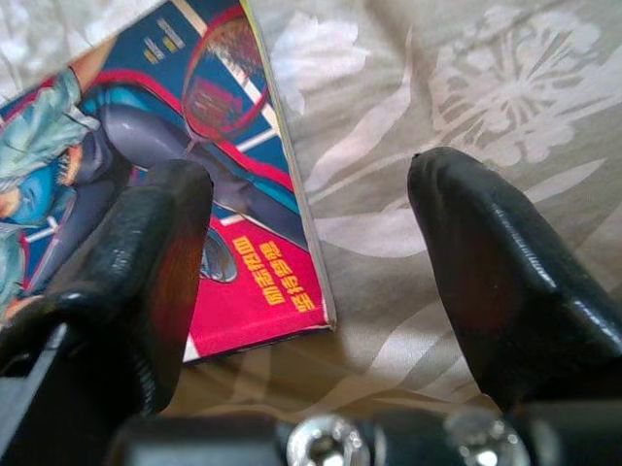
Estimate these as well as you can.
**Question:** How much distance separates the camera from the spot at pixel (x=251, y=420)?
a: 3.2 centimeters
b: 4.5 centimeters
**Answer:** b

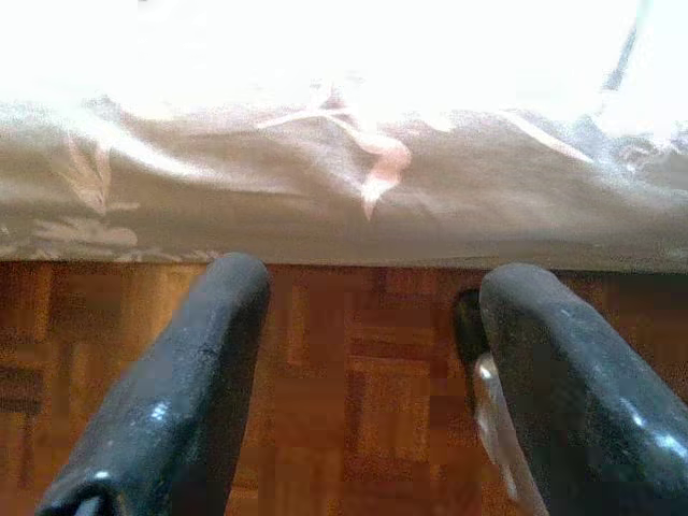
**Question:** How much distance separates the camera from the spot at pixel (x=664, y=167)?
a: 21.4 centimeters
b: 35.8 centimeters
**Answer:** a

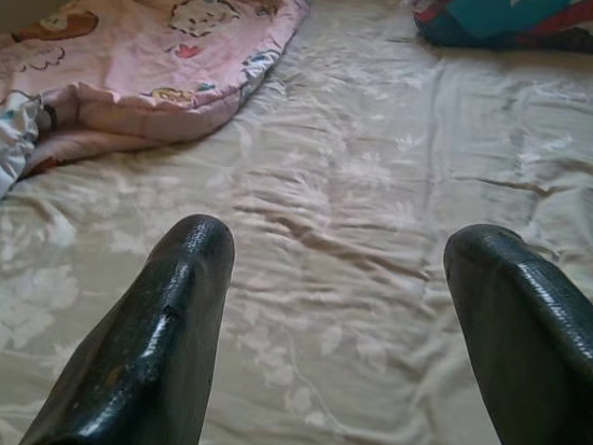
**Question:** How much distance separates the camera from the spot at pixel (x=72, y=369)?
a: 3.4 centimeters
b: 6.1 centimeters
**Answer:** b

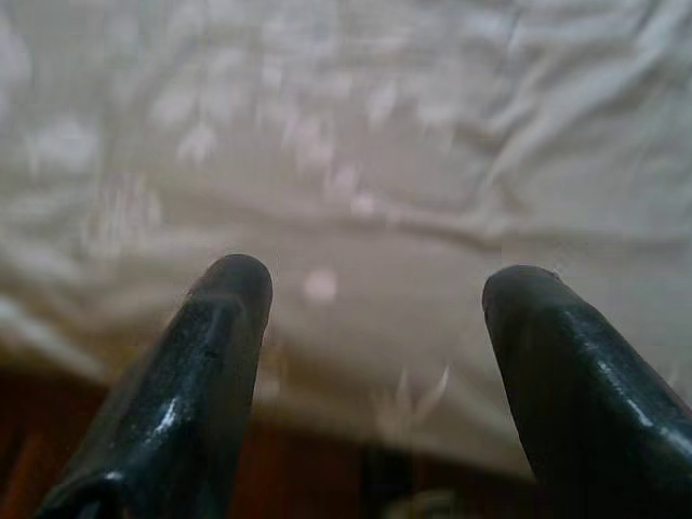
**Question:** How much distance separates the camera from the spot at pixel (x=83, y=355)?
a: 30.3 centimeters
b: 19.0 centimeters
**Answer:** a

